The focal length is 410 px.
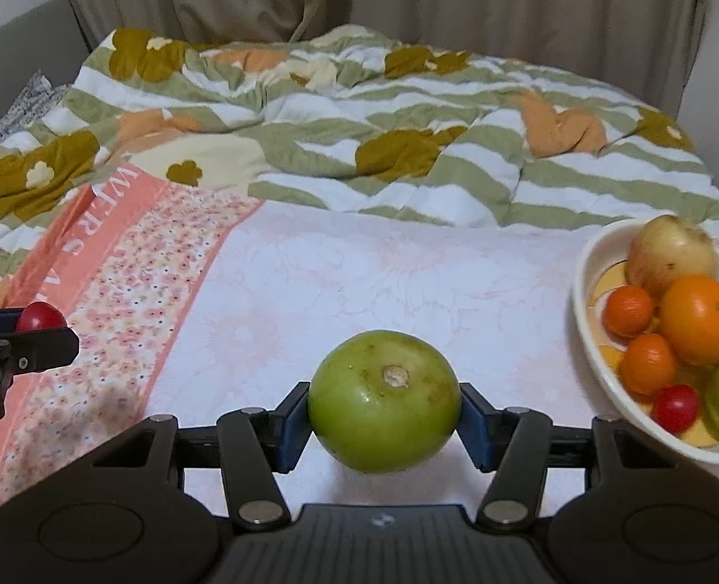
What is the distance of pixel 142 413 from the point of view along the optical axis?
0.741 feet

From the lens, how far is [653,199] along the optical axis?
0.603 meters

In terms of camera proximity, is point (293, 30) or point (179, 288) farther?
point (293, 30)

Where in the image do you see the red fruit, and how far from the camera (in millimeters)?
(41, 316), 156 millimeters

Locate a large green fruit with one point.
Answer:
(384,400)

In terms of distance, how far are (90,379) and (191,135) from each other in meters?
0.590

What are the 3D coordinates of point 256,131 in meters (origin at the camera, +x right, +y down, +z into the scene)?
(-0.195, -0.302, 0.729)

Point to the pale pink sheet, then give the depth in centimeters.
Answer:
[376,284], 28.2 centimeters

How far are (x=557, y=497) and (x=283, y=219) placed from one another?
288 mm

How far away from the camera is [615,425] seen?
0.257 feet

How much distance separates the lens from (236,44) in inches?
42.03

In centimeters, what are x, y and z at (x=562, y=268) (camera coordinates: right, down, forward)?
(15.0, -1.8, 28.4)

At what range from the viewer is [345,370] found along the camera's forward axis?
117 mm

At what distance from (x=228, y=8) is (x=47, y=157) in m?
0.716

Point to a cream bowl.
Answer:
(586, 307)

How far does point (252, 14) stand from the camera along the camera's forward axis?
1045mm

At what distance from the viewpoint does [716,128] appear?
0.742 m

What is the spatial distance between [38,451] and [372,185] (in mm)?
573

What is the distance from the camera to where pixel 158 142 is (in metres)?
0.709

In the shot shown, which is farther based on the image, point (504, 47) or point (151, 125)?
point (504, 47)

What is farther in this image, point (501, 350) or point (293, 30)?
point (293, 30)
